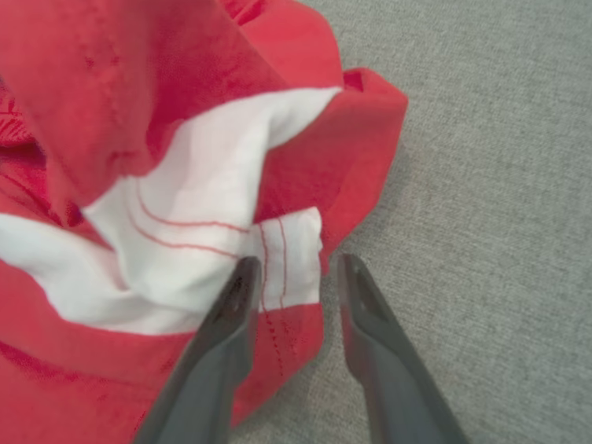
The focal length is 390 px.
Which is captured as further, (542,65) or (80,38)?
(542,65)

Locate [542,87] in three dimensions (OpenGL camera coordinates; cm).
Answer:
(9.7, 5.3, -15.6)

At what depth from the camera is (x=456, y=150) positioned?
150mm

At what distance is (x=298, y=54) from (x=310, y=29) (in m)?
0.02

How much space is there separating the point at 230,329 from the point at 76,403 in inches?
2.69

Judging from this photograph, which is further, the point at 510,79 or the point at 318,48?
the point at 510,79

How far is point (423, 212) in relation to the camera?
0.464 feet

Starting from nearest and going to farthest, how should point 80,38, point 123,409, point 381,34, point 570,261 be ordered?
point 80,38, point 123,409, point 570,261, point 381,34

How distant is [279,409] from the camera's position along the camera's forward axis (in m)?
0.12

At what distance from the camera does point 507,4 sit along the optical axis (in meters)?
0.18

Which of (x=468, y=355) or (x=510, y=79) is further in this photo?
(x=510, y=79)

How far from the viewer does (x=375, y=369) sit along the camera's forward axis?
2.66 inches

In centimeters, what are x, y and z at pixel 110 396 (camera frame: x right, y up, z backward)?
(-5.2, -4.9, -10.6)

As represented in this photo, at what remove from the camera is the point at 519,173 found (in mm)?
141

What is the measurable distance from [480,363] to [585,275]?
0.144 feet

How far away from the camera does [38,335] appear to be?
0.10 meters

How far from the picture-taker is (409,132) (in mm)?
156

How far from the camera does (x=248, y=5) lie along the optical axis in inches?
5.95

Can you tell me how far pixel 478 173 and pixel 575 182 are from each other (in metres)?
0.03

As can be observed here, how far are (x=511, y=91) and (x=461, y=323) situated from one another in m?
0.10

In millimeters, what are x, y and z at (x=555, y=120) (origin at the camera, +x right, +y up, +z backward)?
(97, 38, -148)

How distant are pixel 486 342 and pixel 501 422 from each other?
23 millimetres

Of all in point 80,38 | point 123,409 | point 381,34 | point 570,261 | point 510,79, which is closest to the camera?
point 80,38
